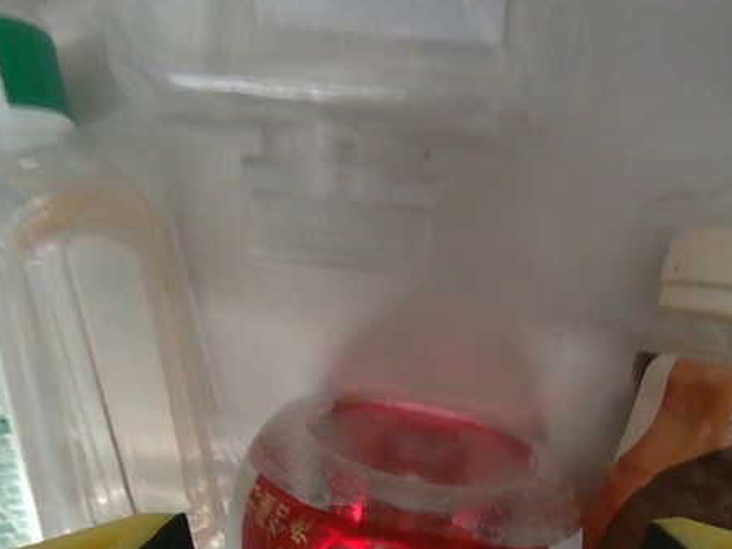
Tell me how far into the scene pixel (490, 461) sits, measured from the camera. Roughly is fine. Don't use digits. fourteen centimetres
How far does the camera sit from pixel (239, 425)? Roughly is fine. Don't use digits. seventeen centimetres
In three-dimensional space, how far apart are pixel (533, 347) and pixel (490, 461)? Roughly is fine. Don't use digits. three centimetres
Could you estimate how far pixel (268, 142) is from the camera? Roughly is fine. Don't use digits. sixteen centimetres
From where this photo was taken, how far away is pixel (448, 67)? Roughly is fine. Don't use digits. sixteen centimetres
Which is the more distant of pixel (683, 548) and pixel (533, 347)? pixel (533, 347)
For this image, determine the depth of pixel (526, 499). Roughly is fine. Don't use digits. twelve centimetres
